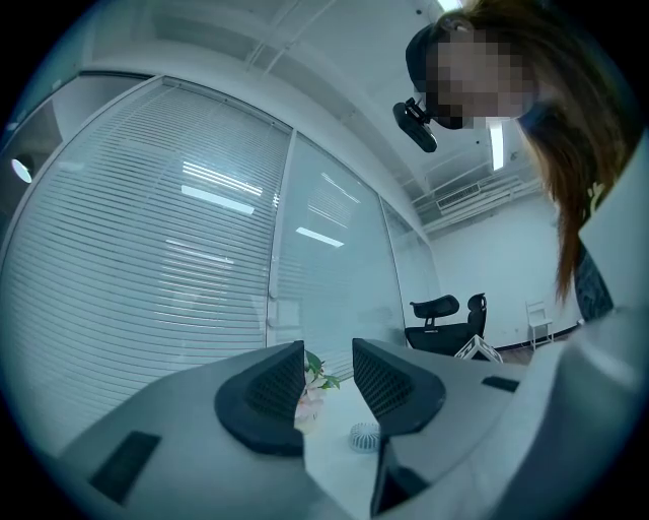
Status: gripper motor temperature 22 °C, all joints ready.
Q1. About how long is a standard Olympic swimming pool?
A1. 50 metres

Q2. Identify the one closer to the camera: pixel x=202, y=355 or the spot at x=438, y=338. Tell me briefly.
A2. Looks like pixel x=202, y=355.

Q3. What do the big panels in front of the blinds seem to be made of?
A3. They seem to be made of glass.

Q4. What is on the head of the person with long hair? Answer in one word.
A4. Cap

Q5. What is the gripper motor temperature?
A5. The gripper motor temperature is 22 °C.

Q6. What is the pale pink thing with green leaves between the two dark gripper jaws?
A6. A flower

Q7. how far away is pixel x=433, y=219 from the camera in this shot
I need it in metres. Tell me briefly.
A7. It's about 2.912 meters away.

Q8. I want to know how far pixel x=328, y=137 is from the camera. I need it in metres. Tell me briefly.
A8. Approximately 1.228 meters.

